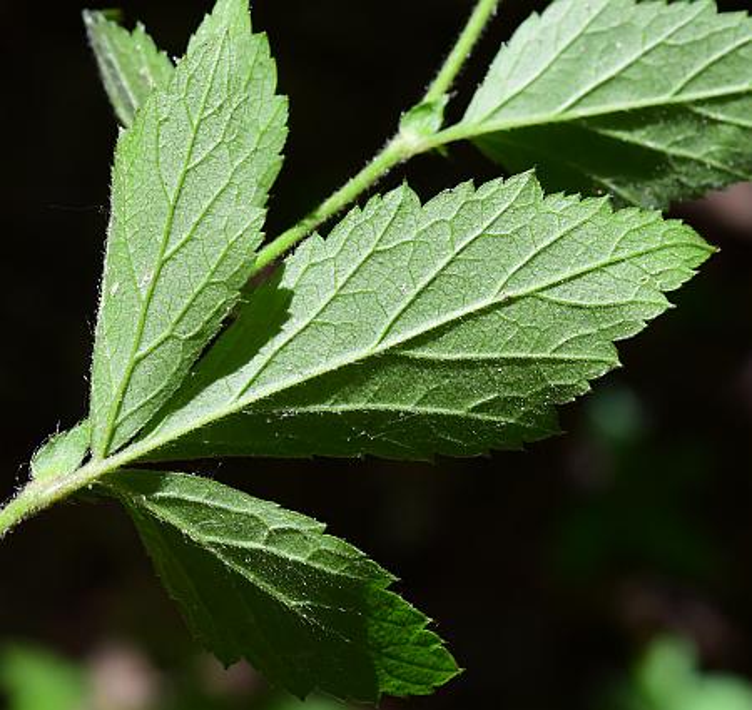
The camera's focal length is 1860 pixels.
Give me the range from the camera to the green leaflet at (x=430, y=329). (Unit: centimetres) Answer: 15.7 centimetres
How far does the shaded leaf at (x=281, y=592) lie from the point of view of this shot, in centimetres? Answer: 16.2 centimetres
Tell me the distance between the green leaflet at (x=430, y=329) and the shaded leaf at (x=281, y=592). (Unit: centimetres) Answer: 2.7 centimetres
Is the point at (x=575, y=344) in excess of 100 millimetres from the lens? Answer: yep
